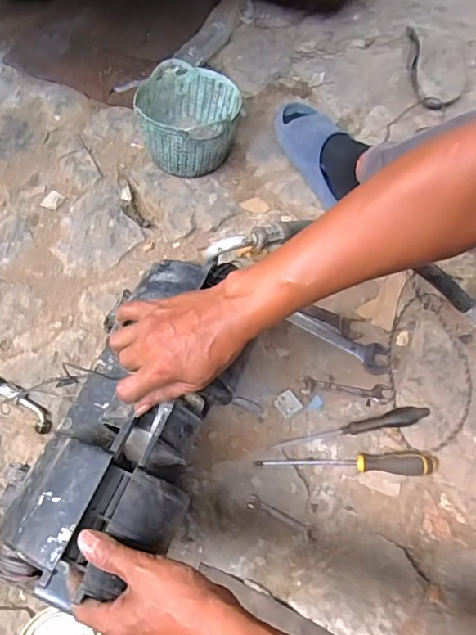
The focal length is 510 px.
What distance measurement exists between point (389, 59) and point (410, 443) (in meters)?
0.836

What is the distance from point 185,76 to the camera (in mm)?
940

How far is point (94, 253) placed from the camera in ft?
2.896

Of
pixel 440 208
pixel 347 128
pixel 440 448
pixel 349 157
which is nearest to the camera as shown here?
pixel 440 208

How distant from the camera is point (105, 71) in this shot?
3.568ft

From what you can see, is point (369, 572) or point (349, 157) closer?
point (369, 572)

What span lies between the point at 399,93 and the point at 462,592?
3.059ft

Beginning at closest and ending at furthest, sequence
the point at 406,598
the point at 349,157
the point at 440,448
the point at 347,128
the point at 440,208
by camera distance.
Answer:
the point at 440,208, the point at 406,598, the point at 440,448, the point at 349,157, the point at 347,128

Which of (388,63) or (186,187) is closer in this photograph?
(186,187)

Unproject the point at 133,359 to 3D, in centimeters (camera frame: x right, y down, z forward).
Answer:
(-9.7, 3.8, 46.3)

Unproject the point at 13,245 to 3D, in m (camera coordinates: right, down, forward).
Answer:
(-0.403, -0.129, 0.878)

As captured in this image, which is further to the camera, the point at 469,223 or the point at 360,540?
the point at 360,540

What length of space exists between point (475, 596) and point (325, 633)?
0.198m

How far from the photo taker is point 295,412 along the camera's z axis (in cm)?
78.6

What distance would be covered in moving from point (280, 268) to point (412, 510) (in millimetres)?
483

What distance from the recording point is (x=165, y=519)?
18.06 inches

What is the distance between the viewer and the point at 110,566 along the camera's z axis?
40.1cm

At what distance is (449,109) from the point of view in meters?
1.063

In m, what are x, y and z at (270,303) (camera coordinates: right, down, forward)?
(0.026, -0.013, 0.428)

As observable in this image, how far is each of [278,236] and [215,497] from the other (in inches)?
15.19

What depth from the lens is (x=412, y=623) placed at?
0.662m

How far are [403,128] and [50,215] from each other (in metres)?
0.718

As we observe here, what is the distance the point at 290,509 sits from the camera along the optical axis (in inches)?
28.22
